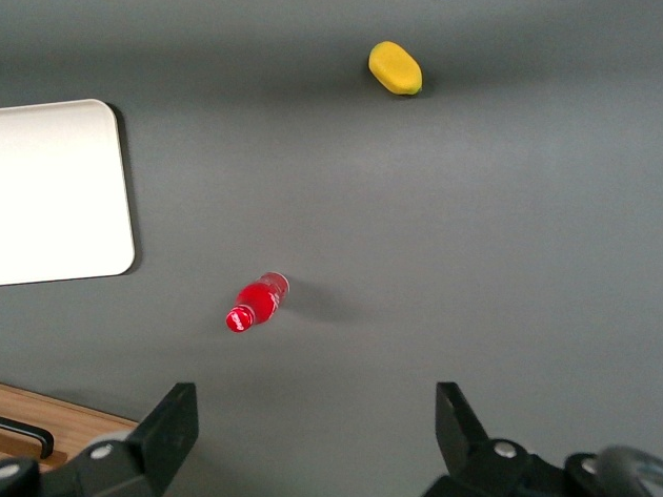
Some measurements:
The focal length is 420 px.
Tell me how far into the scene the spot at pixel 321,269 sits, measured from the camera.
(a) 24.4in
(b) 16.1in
a
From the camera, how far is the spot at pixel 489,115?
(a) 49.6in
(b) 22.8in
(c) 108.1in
b
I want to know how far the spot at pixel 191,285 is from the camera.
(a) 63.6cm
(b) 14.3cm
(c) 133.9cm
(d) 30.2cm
a
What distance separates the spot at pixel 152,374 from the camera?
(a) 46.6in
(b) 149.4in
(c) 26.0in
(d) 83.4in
c
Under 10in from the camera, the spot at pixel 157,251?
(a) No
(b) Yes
a
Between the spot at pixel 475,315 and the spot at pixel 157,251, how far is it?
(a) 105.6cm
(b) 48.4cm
b
